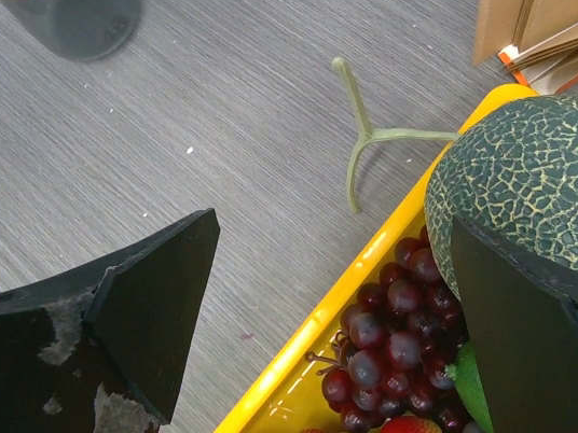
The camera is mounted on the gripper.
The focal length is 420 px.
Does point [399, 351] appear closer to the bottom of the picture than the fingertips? yes
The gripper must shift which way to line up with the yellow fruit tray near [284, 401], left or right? left
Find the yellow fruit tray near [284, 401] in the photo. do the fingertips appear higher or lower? higher
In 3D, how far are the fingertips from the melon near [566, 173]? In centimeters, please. ~9.2 centimeters
